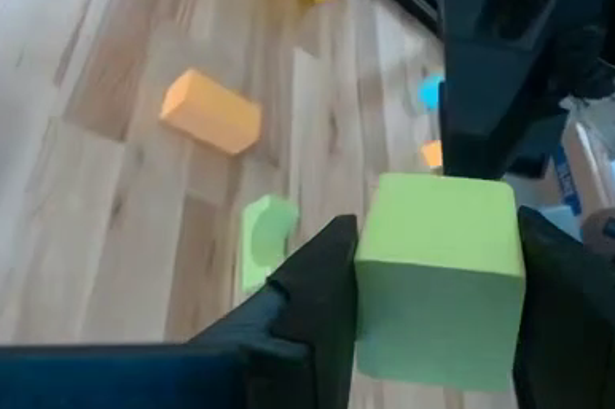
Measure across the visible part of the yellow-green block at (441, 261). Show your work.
Physical size ≈ 4.1 cm
Endpoints: (427, 384), (451, 177)
Size in pixels = √((451 - 427)² + (384 - 177)²) = 208 px
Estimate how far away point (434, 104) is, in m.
0.68
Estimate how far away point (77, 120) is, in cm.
30.4
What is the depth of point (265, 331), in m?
0.06
